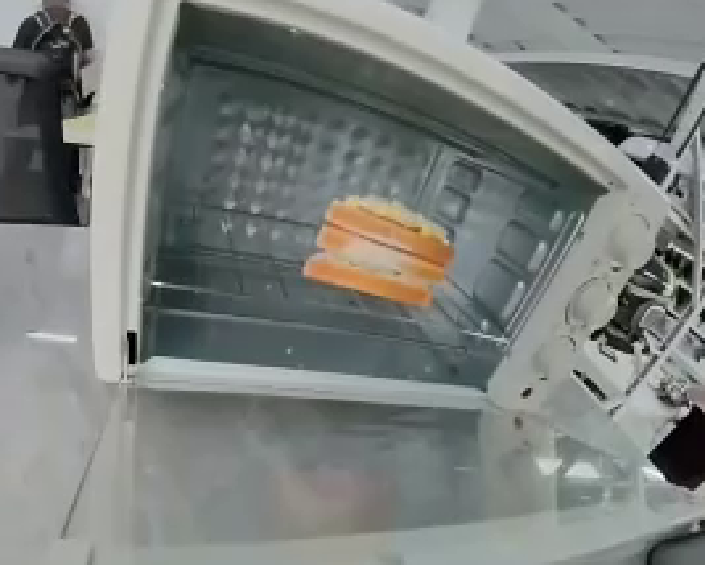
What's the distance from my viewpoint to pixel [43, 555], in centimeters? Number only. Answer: 12.8
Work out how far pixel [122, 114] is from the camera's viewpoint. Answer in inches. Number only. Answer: 7.0
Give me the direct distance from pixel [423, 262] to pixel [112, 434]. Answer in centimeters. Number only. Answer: 26.6
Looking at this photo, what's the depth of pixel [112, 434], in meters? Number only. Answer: 0.217
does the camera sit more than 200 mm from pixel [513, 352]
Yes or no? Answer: yes
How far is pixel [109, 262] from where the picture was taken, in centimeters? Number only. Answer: 20.2
